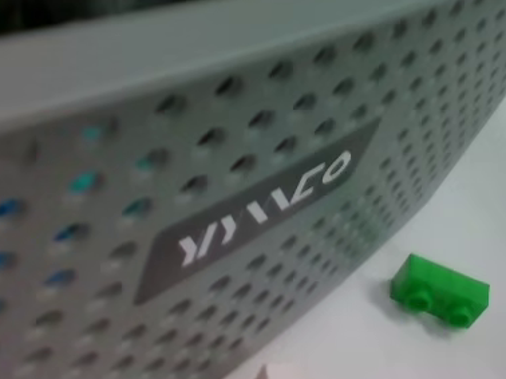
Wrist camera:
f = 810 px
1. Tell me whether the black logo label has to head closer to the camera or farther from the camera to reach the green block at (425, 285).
farther
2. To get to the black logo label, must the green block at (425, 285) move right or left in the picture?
left
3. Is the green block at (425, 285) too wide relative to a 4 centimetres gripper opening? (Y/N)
N
